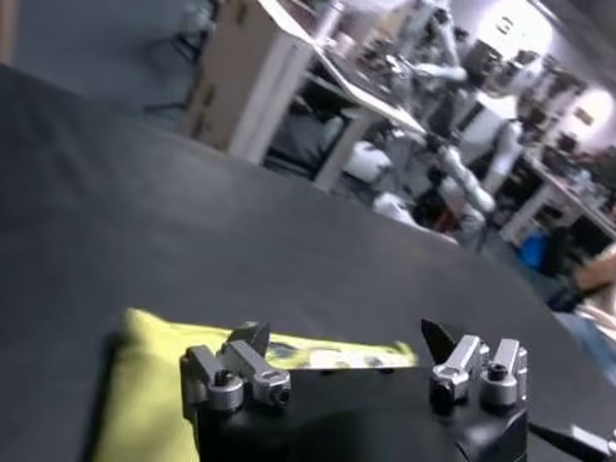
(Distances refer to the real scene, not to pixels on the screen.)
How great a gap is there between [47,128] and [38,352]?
26.1 centimetres

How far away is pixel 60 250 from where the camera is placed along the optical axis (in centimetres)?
32.5

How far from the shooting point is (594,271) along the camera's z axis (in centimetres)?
142.1

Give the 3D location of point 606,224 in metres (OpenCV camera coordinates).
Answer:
(2.283, -0.053, 2.997)

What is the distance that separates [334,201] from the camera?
2.123 ft

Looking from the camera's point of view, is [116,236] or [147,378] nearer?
[147,378]

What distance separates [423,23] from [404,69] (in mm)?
365

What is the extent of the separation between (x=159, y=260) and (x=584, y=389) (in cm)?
63.7

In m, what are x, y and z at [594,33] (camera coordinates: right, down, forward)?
(3.779, -2.608, 5.188)

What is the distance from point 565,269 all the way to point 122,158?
4.056 m

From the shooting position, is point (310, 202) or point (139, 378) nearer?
point (139, 378)

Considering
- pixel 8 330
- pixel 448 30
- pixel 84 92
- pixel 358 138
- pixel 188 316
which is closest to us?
pixel 8 330

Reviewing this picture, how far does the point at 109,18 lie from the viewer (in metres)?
3.029

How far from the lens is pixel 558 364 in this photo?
0.625 m

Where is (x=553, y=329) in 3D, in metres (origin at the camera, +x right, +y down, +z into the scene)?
(0.447, 0.179, 0.719)

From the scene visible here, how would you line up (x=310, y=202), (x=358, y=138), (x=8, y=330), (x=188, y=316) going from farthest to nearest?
1. (x=358, y=138)
2. (x=310, y=202)
3. (x=188, y=316)
4. (x=8, y=330)

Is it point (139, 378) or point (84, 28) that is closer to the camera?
point (139, 378)

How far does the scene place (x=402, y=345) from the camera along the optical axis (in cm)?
43.8

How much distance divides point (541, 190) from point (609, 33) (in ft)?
10.188

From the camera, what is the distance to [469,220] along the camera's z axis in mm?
2170

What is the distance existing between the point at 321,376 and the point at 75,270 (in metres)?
0.232

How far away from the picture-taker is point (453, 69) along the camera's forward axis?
2.638m

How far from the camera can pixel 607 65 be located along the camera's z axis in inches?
202.07
